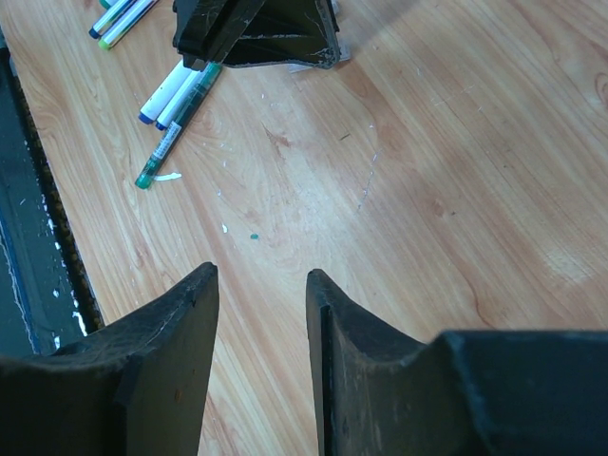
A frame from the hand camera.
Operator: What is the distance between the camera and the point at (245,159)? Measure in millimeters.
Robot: 284 millimeters.
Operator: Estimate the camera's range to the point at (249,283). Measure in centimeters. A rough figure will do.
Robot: 27 centimeters.
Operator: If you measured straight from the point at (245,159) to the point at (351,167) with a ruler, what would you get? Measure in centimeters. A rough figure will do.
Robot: 8 centimeters.
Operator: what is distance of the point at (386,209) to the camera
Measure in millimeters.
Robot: 243 millimeters.
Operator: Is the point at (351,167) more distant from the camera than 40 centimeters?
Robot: No.
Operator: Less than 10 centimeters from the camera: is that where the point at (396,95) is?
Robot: No.
